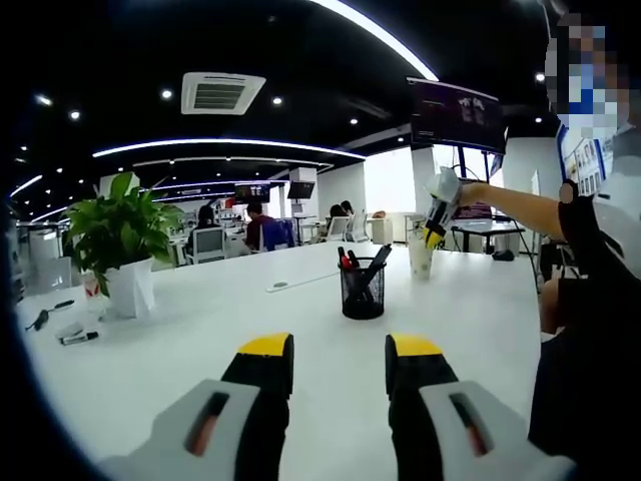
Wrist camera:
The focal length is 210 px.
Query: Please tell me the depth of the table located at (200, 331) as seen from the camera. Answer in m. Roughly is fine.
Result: about 0.31 m
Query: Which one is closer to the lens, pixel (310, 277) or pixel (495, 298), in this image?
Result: pixel (495, 298)
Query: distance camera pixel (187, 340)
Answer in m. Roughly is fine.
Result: about 0.27 m
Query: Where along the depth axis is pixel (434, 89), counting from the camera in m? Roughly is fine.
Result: about 0.75 m
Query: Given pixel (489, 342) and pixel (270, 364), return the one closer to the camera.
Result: pixel (270, 364)
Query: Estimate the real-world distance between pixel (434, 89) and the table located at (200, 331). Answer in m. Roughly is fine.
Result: about 1.26 m
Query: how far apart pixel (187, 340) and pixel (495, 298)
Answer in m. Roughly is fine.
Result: about 0.62 m
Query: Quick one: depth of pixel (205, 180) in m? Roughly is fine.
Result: about 5.35 m
